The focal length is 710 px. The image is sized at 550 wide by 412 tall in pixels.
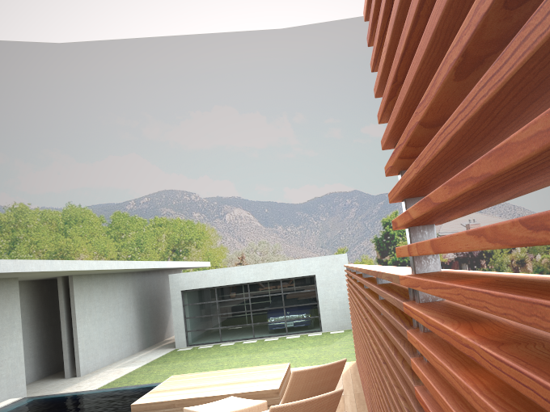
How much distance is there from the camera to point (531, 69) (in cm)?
70

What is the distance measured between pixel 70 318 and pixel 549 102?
22.3 meters

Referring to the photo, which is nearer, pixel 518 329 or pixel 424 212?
pixel 518 329

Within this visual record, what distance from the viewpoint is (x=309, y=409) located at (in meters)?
5.45

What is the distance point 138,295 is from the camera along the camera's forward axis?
28344 mm

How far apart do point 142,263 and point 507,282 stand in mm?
23245

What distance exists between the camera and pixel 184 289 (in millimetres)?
27164

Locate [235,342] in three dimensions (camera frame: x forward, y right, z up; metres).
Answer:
(26.86, -1.46, -5.08)

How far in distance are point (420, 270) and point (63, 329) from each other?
67.7 feet

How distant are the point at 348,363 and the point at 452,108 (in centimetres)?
1190

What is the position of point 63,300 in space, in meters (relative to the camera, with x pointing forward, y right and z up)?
(21.45, -6.30, -2.80)

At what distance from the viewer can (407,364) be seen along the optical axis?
266 centimetres

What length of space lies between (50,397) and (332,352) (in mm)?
8903

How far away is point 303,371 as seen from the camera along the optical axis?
6.96 m

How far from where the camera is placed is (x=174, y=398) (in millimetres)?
9740

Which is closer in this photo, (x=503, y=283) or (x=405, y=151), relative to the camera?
(x=503, y=283)

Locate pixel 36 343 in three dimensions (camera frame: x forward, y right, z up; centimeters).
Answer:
(2191, -723, -418)

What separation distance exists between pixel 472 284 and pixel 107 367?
76.2 ft

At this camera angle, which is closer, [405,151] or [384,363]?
[405,151]

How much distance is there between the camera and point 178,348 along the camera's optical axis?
2701 cm

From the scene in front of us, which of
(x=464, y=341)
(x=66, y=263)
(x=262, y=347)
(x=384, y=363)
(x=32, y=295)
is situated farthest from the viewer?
(x=262, y=347)

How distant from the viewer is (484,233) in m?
0.93

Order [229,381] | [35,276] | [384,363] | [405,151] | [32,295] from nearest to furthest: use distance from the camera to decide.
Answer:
[405,151] < [384,363] < [229,381] < [35,276] < [32,295]
